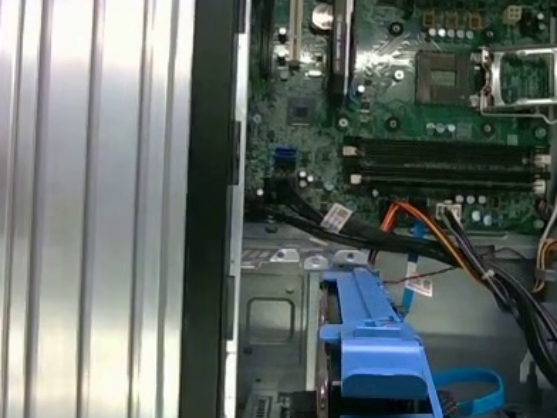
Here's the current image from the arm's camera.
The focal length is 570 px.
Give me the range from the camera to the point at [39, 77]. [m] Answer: about 0.462 m
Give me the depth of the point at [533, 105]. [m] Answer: about 0.411 m
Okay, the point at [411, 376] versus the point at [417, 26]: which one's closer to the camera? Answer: the point at [411, 376]
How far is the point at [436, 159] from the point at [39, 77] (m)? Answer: about 0.320 m
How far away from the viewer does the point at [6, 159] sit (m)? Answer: about 0.461 m
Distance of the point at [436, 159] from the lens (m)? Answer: about 0.423 m
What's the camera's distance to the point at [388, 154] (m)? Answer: about 0.423 m
